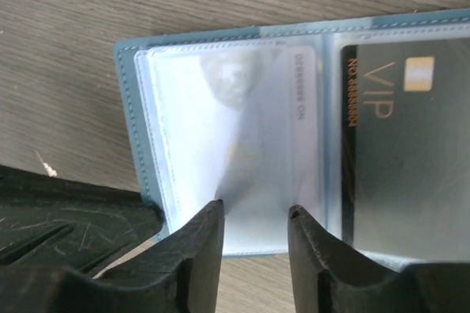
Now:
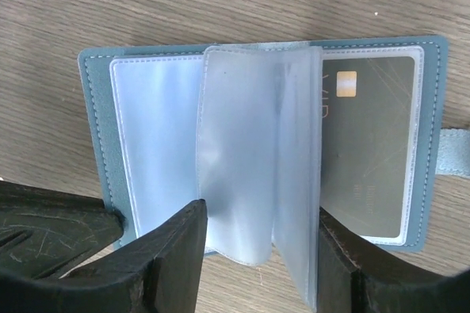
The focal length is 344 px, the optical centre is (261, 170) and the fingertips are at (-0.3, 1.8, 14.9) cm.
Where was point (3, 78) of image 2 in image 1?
[43, 65]
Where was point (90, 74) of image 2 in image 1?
[125, 66]
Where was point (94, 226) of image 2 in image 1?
[133, 220]
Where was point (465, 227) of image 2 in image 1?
out of view
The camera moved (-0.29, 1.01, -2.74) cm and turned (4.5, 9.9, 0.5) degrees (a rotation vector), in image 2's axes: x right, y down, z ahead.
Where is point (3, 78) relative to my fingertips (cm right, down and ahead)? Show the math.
In image 1: (43, 65)
Lens distortion: small
Corrected for the turn = (43, 65) rotated by (-4.5, -9.9, -0.5) degrees = (-46, 84)
Parallax in x = -46 - 3 = -49 px
Pixels from centre = -46 - 261 = -307 px
Depth = (focal length · move right - pixels from centre · move ahead) / parallax = (344 · (-0.29) - (-307) · (-2.74)) / (-49) = (-99.76 - 841.18) / (-49) = -940.94 / (-49) = 19.2 cm
Right of the camera ≈ -14.6 cm
Down from the camera ≈ -5.3 cm
From the fingertips = (right, down, depth) - fingertips = (-14.6, -5.3, 19.2) - (-0.3, 1.8, 14.9) = (-14.3, -7.1, 4.3) cm
Would the fingertips close on that exact spot? no
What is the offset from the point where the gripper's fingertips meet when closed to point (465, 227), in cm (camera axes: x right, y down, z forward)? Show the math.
In image 1: out of view, so can't triangulate
Depth by eye ≈ 16.9 cm
Right of the camera = (x - centre x) · depth / focal length = (465 - 261) · 16.9 / 344 = 10.0 cm
Down from the camera = (y - centre y) · depth / focal length = (227 - 170) · 16.9 / 344 = 2.8 cm
From the fingertips = (right, down, depth) - fingertips = (10.0, 2.8, 16.9) - (-0.3, 1.8, 14.9) = (10.3, 1.0, 2.0) cm
Would the fingertips close on that exact spot? no
